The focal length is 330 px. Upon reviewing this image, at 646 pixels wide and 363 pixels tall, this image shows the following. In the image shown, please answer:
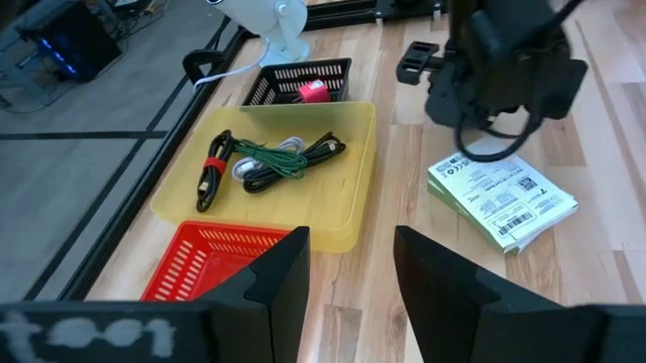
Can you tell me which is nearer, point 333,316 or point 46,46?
point 333,316

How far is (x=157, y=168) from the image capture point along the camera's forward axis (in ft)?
1.726

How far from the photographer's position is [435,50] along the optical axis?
38.6 cm

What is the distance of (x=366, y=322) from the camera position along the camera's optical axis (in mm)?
317

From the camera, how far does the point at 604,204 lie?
0.329 m

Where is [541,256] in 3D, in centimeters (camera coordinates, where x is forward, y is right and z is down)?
(31.4, 21.0, 7.0)

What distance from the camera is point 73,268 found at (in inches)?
60.87

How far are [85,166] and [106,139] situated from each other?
0.233 meters

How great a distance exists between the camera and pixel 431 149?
426 millimetres

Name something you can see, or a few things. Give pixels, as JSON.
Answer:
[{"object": "yellow bin", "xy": [343, 216]}, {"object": "green wire", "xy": [267, 162]}]

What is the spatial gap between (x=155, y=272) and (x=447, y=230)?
31.4 centimetres

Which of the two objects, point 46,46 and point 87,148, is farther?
point 46,46

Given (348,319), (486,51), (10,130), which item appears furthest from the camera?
(10,130)

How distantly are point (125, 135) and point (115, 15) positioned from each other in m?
1.738

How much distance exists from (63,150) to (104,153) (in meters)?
0.411

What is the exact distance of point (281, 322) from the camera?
0.065 metres

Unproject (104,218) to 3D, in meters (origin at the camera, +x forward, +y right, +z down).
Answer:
(1.703, -1.162, 0.179)

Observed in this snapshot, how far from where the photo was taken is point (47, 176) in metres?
2.060
